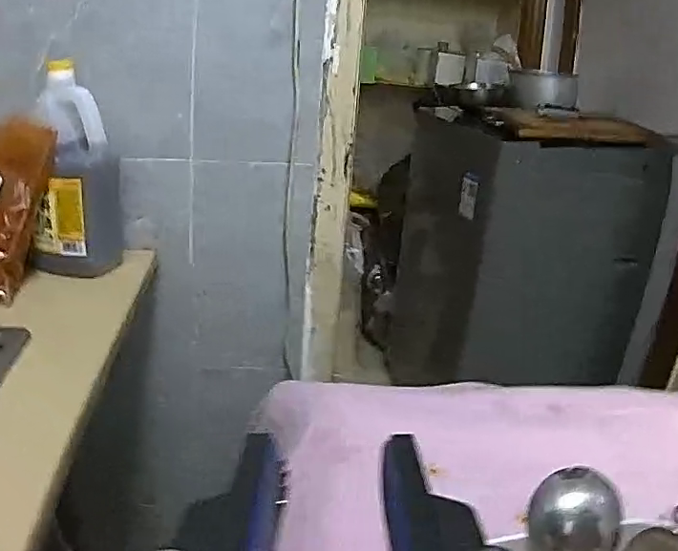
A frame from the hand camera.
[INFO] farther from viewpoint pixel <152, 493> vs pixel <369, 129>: pixel <369, 129>
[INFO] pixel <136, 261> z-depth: 71.1 cm
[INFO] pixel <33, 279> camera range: 63.4 cm
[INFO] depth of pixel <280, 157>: 72.6 cm
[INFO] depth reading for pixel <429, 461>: 40.7 cm
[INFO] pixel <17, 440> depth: 38.1 cm
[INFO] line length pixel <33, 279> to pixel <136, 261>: 13.4 cm
